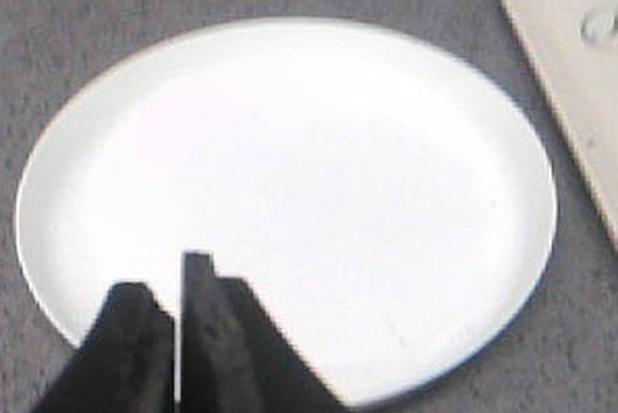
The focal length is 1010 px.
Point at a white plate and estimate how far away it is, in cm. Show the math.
Location: (351, 173)
Edge pixels: (38, 142), (546, 256)
Size in pixels = sqrt((546 - 38)**2 + (256 - 142)**2) = 521 px
Physical size ~ 18.3 cm
Distance = focal length * physical size / size in pixels = 1010 * 18.3 / 521 = 35.5 cm
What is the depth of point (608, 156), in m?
0.366
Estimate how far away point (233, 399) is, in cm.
9.0
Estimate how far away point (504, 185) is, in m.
0.356
